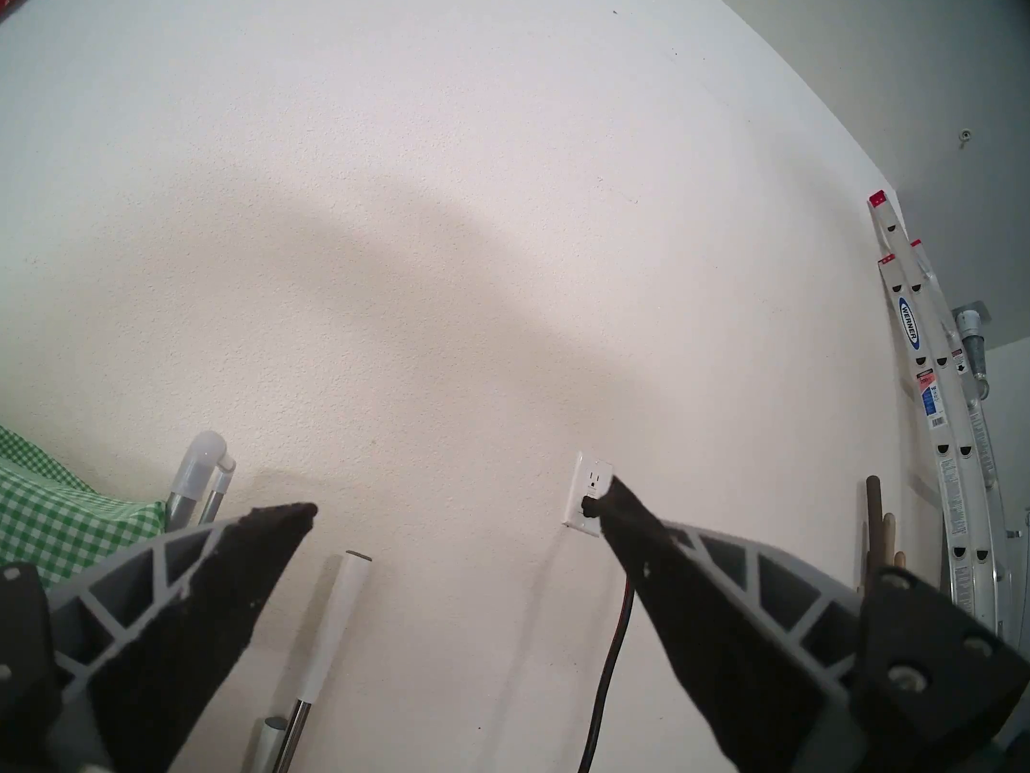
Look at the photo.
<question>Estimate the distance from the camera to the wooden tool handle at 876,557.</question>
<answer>It's roughly 0.924 m from the lens.</answer>
